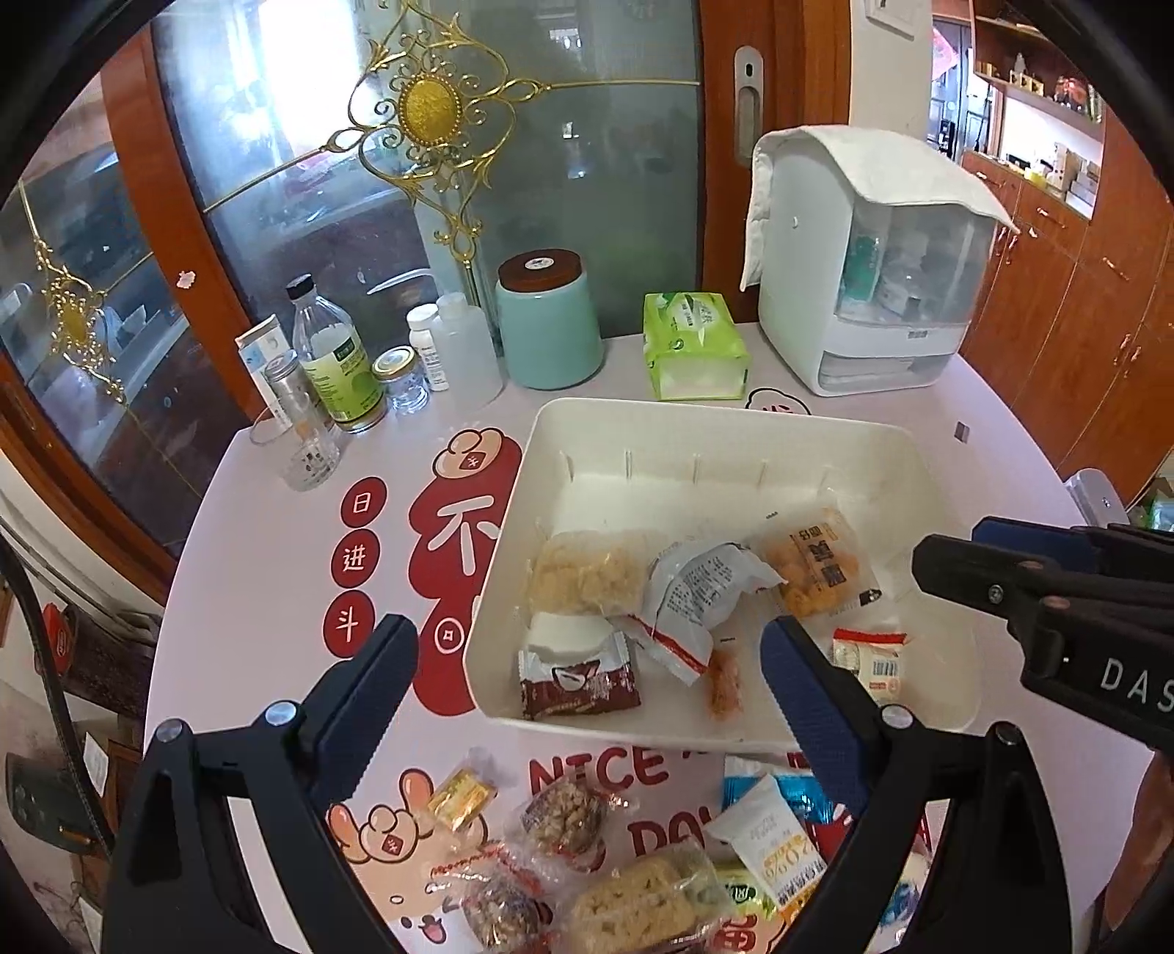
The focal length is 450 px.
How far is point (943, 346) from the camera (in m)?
0.38
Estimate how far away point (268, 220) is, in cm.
35.7
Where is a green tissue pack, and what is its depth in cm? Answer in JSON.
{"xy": [694, 346], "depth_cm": 42.5}
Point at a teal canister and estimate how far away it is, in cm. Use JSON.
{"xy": [547, 323], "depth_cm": 43.3}
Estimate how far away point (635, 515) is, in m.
0.39
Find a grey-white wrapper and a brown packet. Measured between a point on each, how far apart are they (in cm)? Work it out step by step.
Grey-white wrapper: at (698, 588), depth ≈ 29.3 cm
Brown packet: at (580, 683), depth ≈ 28.1 cm
Gap in the image plane ≈ 10.0 cm
Depth gap = 29.3 - 28.1 = 1.2 cm
Total distance = sqrt(gap in the image plane^2 + depth gap^2) = sqrt(10.0^2 + 1.2^2) = 10.1 cm
